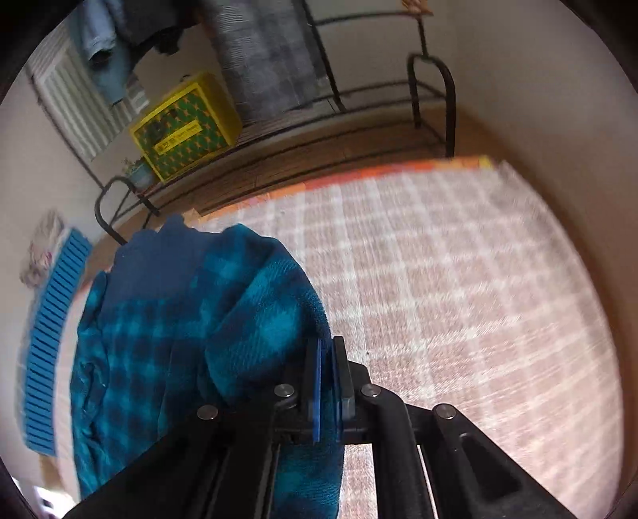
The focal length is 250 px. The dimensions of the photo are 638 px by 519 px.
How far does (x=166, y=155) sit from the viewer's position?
65.2 centimetres

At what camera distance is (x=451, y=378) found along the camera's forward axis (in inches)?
6.54

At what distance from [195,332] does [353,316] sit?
0.504ft

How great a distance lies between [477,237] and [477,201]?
0.062 metres

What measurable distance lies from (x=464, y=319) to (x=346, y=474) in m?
0.164

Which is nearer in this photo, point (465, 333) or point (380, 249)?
point (465, 333)

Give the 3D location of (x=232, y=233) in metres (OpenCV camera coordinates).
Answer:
(-0.099, -0.047, 0.256)

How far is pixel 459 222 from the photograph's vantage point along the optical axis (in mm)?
244

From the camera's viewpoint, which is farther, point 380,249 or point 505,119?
point 505,119

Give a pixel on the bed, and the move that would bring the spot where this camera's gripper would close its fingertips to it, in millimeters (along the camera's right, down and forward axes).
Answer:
(459, 288), offset (128, -25, 78)

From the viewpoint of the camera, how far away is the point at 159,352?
230 millimetres

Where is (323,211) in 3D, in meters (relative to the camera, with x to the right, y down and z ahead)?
(0.002, -0.079, 0.295)

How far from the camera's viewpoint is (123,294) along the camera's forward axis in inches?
12.00

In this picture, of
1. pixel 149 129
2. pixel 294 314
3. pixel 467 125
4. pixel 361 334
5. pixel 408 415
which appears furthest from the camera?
pixel 467 125

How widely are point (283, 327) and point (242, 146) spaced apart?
0.749 m

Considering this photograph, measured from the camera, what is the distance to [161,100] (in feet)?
1.728

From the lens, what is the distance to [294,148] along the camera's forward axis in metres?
0.945

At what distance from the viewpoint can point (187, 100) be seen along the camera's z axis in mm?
514
